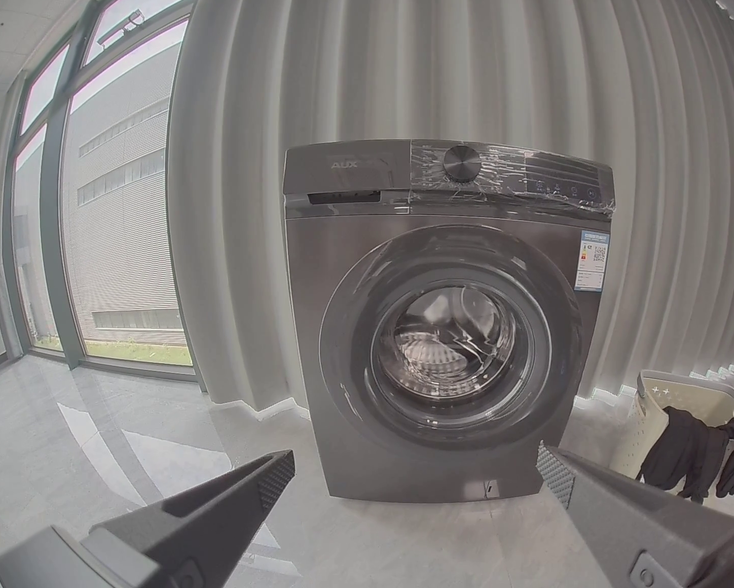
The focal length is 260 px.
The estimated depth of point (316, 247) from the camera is 45.1cm.
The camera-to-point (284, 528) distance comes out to 52.2cm.
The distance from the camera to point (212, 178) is 86.4cm.
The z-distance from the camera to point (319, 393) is 51.8cm.
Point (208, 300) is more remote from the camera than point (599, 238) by 61.9cm.
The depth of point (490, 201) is 37.8cm.
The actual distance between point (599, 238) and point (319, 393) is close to 61.9cm.
